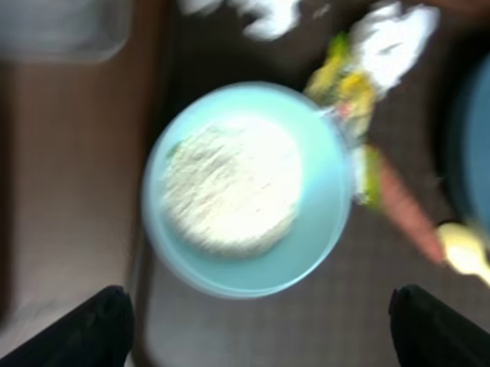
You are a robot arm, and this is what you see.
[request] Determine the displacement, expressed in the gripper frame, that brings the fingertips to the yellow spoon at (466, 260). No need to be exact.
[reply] 7 in to the right / 5 in down / 7 in forward
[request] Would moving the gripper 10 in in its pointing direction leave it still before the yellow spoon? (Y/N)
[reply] N
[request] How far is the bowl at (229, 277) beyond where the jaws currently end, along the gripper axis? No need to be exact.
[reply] Roughly 5 in
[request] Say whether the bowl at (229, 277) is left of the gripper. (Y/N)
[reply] Y
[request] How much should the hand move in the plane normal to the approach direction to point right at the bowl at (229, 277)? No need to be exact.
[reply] 1 in to the left / 4 in down
